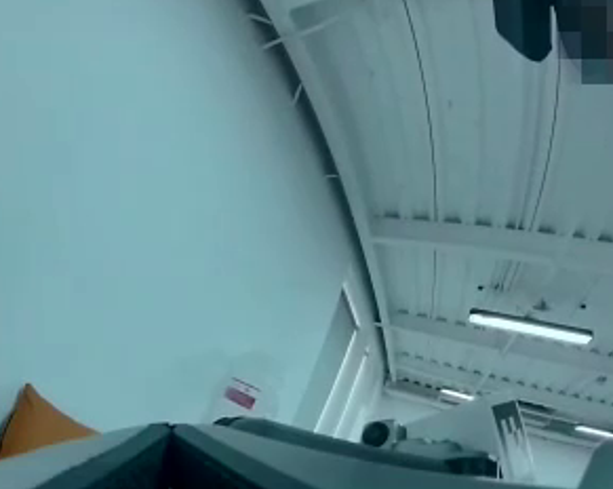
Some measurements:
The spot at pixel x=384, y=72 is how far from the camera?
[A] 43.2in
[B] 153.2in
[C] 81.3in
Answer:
C
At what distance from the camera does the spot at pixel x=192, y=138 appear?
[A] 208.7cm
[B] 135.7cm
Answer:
B
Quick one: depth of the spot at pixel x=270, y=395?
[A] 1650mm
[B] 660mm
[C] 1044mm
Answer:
A
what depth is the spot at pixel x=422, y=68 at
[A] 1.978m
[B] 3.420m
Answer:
A
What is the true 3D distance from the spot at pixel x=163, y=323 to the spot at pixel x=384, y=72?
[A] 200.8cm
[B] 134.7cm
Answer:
A
